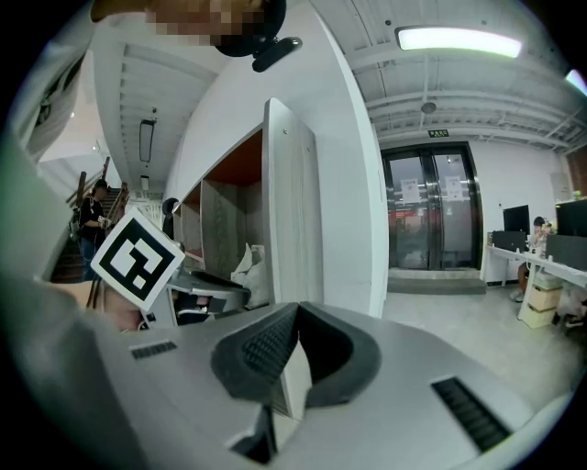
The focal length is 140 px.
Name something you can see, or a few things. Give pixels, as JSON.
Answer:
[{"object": "person", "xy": [537, 235]}, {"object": "small sign", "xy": [438, 134]}]

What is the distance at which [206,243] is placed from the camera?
1.005 ft

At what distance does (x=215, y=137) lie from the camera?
56.7 centimetres

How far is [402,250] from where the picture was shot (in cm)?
222.8

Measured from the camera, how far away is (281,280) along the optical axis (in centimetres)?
16.2

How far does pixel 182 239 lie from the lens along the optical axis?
47.7 cm

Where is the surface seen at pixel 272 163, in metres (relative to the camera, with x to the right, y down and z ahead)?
(-0.029, -0.084, 0.153)

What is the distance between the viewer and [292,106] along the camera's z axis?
28.5 centimetres

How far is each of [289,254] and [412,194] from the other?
9.646ft

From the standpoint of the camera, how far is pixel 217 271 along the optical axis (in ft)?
1.071

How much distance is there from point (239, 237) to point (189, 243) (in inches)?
12.38

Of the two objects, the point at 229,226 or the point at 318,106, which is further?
the point at 229,226

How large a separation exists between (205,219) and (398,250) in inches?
115.18

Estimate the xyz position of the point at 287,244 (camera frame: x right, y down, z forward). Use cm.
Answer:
(-1.2, 1.3, 17.3)

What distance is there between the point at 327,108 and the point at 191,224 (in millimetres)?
628

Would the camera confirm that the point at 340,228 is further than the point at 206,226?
No

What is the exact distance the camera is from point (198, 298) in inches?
5.13

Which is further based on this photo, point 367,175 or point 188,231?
point 188,231
